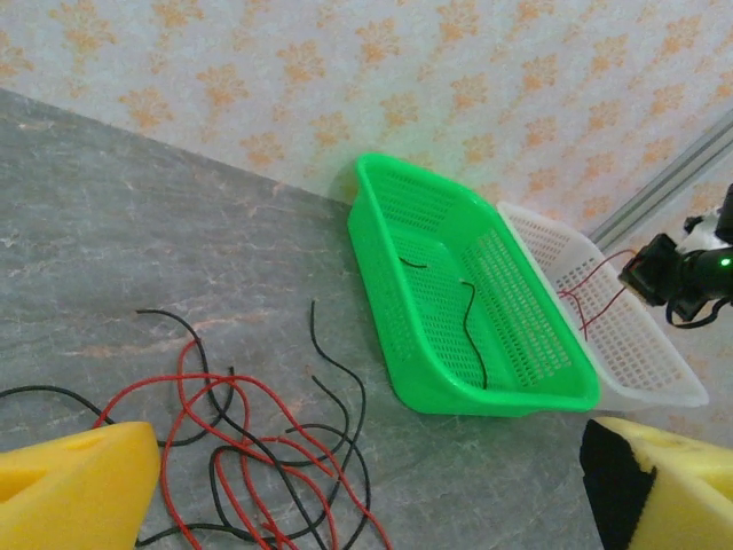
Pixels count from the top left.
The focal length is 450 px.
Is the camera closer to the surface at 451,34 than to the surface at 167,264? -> No
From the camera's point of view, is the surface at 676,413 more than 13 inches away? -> Yes
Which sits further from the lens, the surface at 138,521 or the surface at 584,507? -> surface at 584,507
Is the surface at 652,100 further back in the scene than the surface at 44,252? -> Yes
